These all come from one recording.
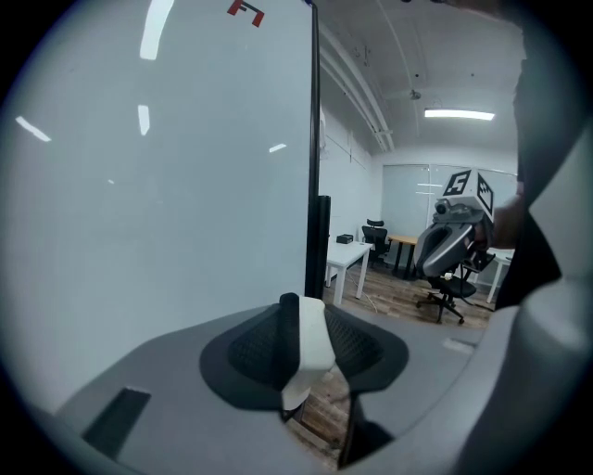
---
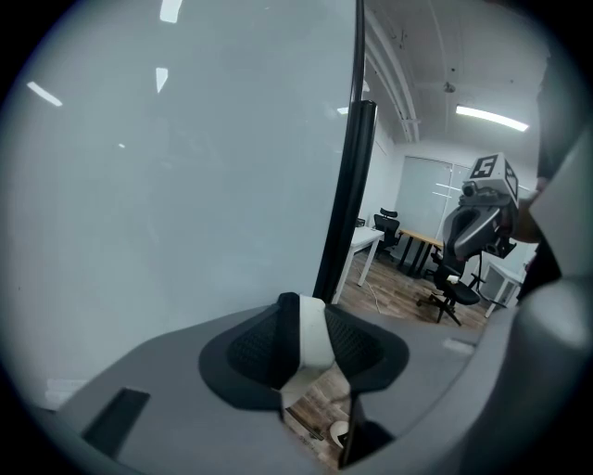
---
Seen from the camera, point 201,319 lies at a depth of 7.4cm.
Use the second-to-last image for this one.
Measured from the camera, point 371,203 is 306.2cm away.
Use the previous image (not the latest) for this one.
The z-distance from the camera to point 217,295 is 11.1cm.
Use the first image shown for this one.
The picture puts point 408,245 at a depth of 246.0cm.
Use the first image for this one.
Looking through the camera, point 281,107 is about 12.4cm away.
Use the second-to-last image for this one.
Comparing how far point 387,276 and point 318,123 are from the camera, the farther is point 387,276.
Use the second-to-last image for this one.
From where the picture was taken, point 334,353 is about 8.3cm away.
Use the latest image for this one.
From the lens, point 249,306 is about 10.0cm away.
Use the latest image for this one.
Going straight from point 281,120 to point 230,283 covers 10.5cm.
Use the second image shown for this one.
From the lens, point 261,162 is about 7.1cm away.
